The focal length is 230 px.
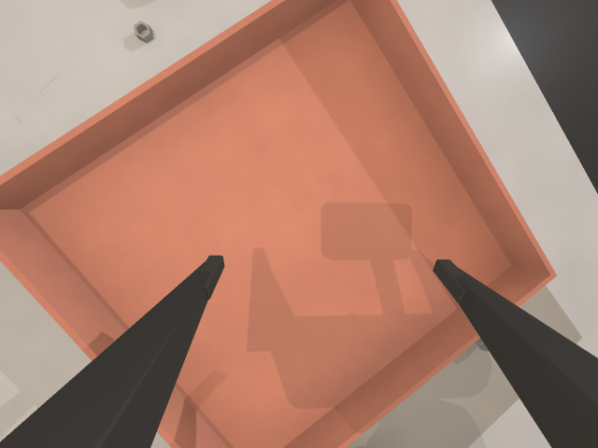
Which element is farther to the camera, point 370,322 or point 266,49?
point 370,322

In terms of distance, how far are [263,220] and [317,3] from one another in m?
0.155

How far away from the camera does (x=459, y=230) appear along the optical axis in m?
0.192

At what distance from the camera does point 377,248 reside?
0.606 feet

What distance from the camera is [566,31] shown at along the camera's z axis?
2.945ft

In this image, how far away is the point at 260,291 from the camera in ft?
0.577

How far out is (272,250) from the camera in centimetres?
17.5

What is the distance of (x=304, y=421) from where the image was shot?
0.185 meters

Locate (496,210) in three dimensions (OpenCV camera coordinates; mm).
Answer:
(150, -10, 177)

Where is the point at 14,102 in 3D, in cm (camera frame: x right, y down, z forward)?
(-18.8, -8.1, 15.4)

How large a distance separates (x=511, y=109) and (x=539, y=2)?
124.1 centimetres

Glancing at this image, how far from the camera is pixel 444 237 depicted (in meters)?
0.191

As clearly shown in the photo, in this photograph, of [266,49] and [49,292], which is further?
[266,49]

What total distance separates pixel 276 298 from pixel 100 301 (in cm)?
12.2

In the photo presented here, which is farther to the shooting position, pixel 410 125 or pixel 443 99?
pixel 410 125

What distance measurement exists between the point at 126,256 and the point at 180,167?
2.87 inches

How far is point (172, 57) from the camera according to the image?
0.537 feet
